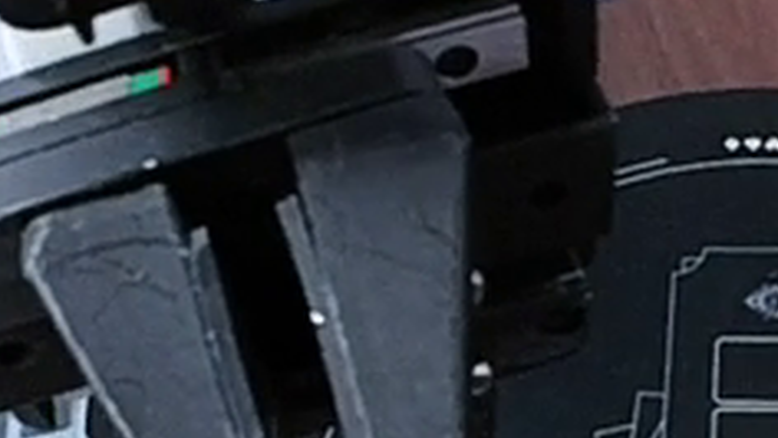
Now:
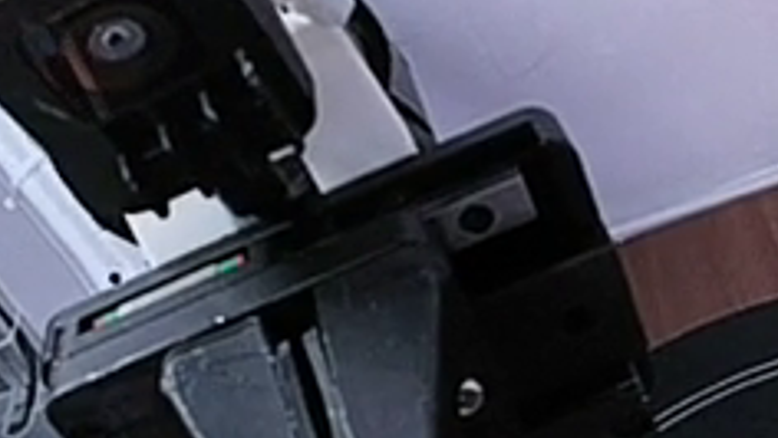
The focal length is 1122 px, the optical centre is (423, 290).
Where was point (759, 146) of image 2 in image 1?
out of view
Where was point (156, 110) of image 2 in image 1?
moved
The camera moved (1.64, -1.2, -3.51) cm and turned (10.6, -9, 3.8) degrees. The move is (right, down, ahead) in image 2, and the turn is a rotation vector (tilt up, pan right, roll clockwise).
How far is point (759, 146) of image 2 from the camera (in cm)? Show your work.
In image 1: out of view, so can't triangulate
Estimated depth ≈ 73.3 cm
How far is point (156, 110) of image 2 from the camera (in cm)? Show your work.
In image 1: it moved, so can't triangulate
Estimated depth ≈ 14.4 cm
